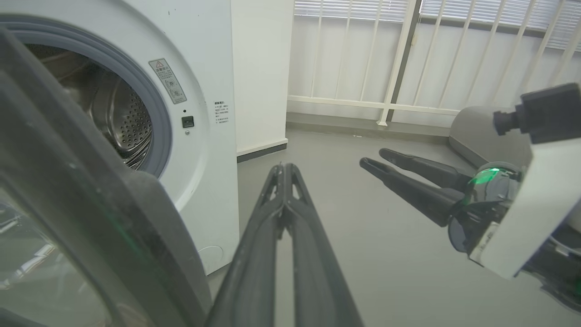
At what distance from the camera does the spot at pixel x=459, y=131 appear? ~149.3cm
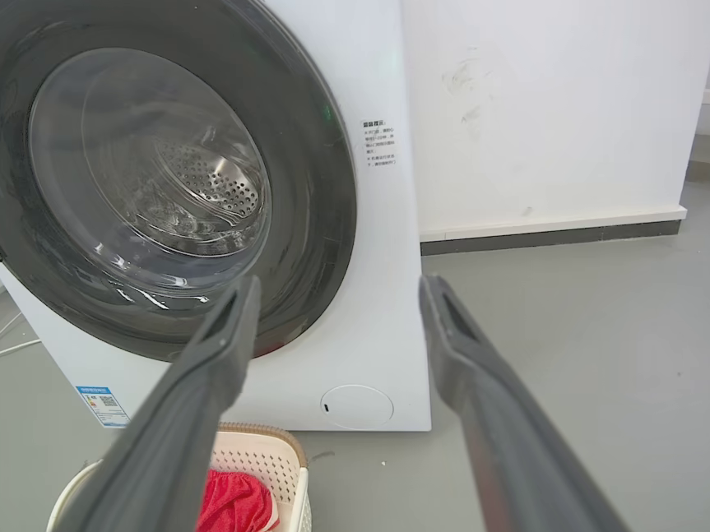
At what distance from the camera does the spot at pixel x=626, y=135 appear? ~97.1cm
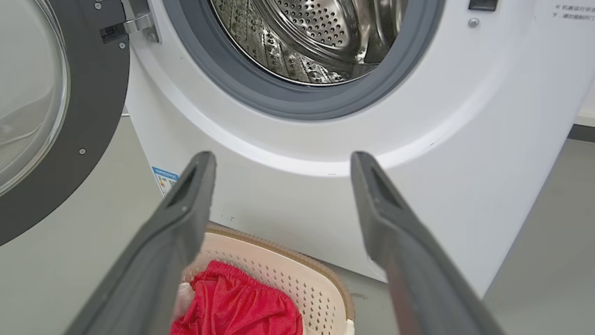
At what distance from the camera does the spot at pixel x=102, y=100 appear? ~45.7cm
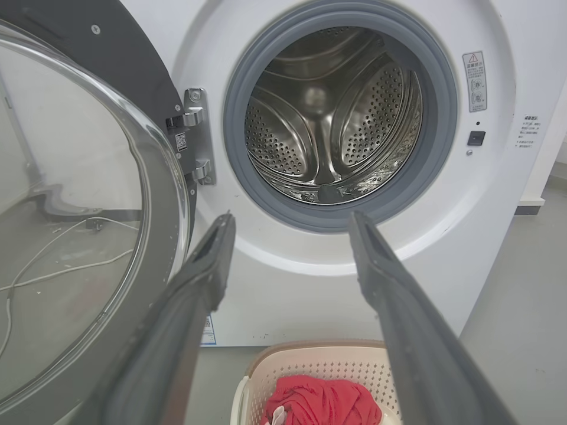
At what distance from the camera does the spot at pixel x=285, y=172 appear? ~85.7cm
